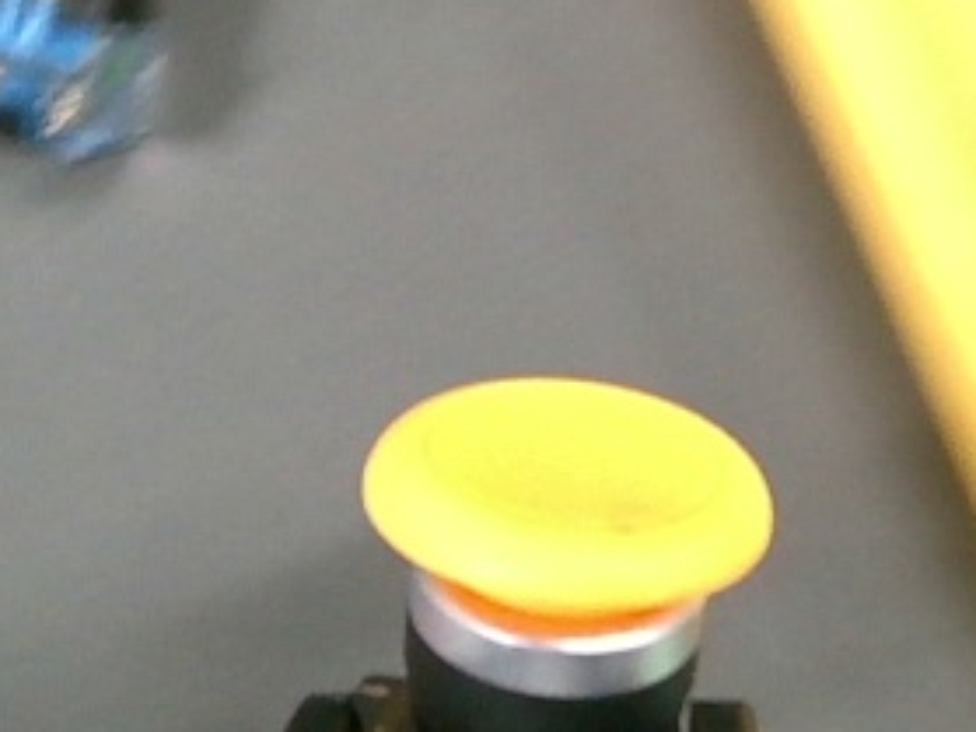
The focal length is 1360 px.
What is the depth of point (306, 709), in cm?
15.8
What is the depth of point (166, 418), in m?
0.297
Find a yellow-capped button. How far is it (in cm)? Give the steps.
Pixel: (554, 495)
Endpoints: (365, 499), (767, 499)
Size in the image = 767 - 365 = 402 px
True size ≈ 3.8 cm
Distance = focal length × true size / size in the image = 1360 × 3.8 / 402 = 12.9 cm
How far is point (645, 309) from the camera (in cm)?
29.2
